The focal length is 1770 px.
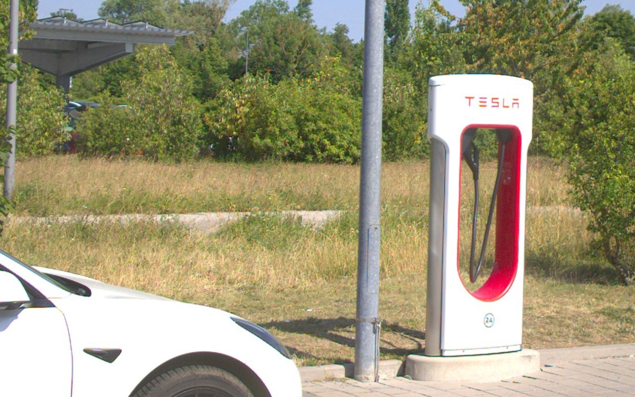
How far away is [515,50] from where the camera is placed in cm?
4249

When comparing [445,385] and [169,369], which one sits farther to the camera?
[445,385]

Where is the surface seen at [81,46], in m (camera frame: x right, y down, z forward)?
(-7.95, -5.08, 59.91)

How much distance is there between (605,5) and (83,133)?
14746 mm

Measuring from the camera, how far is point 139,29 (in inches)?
2266

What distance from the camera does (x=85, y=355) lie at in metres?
6.56

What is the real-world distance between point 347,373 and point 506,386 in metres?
0.99

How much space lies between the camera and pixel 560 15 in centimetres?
4074

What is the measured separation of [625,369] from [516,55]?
3027cm

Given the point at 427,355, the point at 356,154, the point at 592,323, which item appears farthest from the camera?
the point at 356,154

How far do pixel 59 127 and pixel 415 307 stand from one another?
23.3 meters

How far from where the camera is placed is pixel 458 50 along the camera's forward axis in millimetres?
41746

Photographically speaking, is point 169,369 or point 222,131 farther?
point 222,131

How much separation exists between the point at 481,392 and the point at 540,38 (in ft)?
106

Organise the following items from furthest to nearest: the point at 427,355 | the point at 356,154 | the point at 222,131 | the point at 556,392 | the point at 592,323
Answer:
the point at 222,131 > the point at 356,154 > the point at 592,323 > the point at 427,355 > the point at 556,392

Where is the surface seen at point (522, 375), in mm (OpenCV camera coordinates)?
(1242, 1067, 10762)

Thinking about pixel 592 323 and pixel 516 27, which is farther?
pixel 516 27

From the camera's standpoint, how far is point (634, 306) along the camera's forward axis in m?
13.6

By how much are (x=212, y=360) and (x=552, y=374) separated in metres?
4.57

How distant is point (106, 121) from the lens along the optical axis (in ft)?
113

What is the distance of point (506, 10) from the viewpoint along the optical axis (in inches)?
1703

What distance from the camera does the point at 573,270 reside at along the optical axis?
15.8 meters

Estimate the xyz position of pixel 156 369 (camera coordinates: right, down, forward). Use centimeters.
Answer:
(-61, 64, 669)
